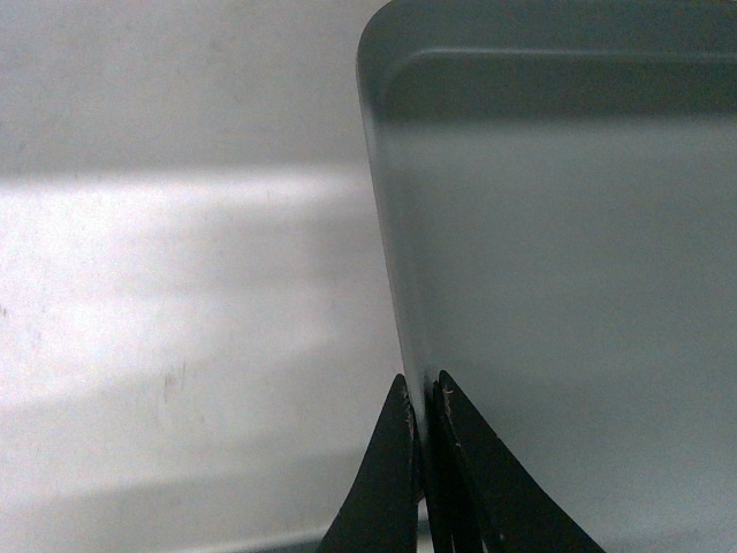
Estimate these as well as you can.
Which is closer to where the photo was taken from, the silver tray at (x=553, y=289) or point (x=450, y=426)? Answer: point (x=450, y=426)
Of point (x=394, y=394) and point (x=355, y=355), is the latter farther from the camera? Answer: yes
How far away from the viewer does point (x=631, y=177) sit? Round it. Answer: 5 inches
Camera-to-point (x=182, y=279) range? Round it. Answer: 7 inches
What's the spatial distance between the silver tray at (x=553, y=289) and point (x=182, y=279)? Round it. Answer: 5 inches
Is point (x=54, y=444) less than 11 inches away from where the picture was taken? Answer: yes
